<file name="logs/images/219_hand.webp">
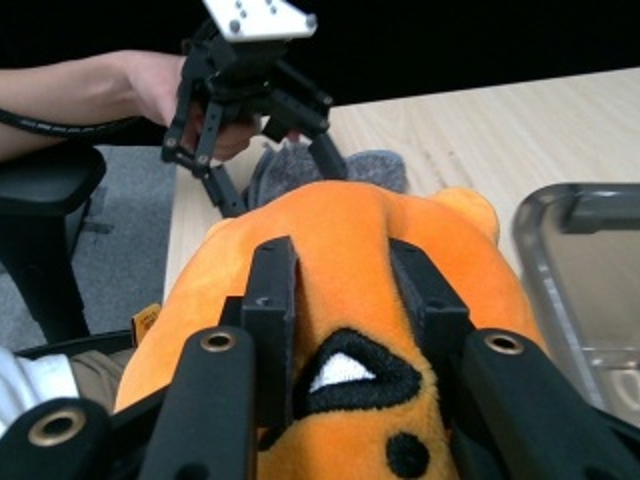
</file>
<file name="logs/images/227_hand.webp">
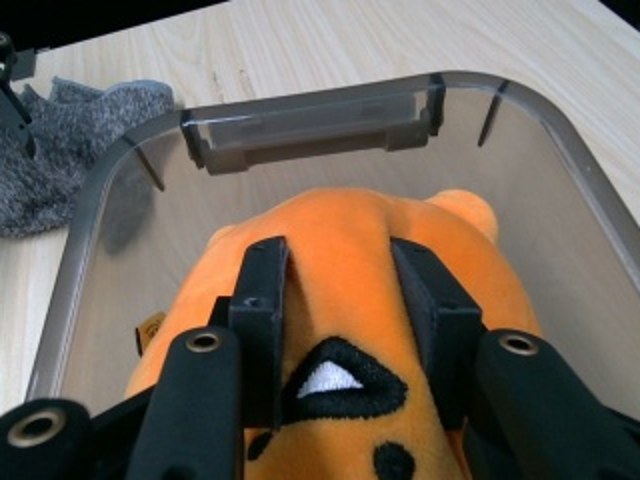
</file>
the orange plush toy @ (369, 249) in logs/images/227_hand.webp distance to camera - 9.5 centimetres
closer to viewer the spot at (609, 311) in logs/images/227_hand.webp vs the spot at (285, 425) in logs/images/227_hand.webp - the spot at (285, 425) in logs/images/227_hand.webp
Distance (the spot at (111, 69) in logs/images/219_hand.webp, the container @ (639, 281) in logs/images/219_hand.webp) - 39.4 centimetres
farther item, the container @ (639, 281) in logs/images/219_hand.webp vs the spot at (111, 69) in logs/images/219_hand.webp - the spot at (111, 69) in logs/images/219_hand.webp
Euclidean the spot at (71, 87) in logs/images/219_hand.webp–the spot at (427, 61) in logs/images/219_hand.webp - 94.1 centimetres
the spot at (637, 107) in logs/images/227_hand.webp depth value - 32.5 centimetres
